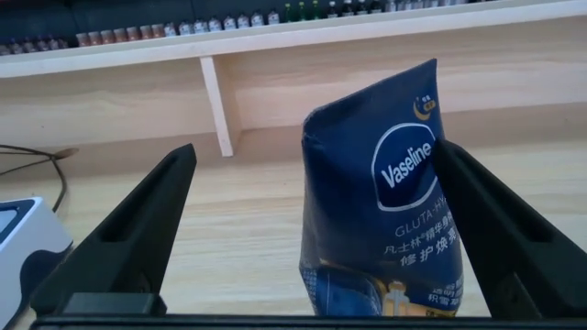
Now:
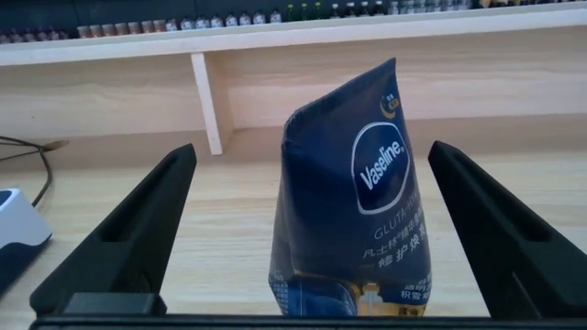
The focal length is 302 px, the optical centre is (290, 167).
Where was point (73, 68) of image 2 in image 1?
[81, 76]
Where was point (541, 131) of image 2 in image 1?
[548, 121]
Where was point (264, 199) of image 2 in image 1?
[279, 198]
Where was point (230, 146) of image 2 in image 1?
[240, 147]
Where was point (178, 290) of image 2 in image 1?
[200, 290]
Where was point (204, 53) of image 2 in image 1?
[213, 56]
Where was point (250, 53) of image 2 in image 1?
[257, 55]
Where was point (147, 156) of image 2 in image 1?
[158, 160]
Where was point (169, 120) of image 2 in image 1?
[177, 124]
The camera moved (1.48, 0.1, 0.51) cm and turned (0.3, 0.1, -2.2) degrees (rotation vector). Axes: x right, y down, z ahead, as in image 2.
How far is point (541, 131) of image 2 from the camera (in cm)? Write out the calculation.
In image 1: (548, 121)
Lens distortion: small
Without the rotation = (548, 121) rotated by (-0.3, -0.1, 2.2) degrees = (548, 133)
Disparity in x = 548 - 541 = 7 px, too small to triangulate
Depth ≈ 44.0 cm
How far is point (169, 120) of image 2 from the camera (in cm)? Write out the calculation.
In image 1: (177, 124)
Lens distortion: small
Without the rotation = (177, 124) rotated by (-0.3, -0.1, 2.2) degrees = (178, 121)
Disparity in x = 178 - 169 = 9 px, too small to triangulate
Depth ≈ 55.3 cm
